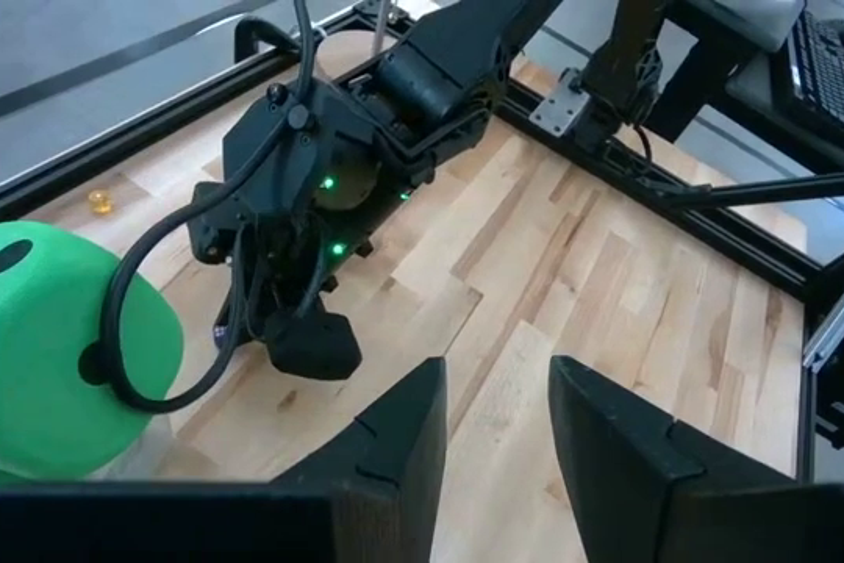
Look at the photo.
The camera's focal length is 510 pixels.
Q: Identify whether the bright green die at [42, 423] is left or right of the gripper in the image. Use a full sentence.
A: Measured against the claw, the bright green die at [42, 423] lies left.
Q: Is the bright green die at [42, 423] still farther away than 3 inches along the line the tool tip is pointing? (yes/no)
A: no
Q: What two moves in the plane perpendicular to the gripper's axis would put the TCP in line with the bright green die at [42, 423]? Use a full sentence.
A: The sideways and vertical offset from the gripper's axis to the bright green die at [42, 423] is 6.0 inches to the left and 1.9 inches down.
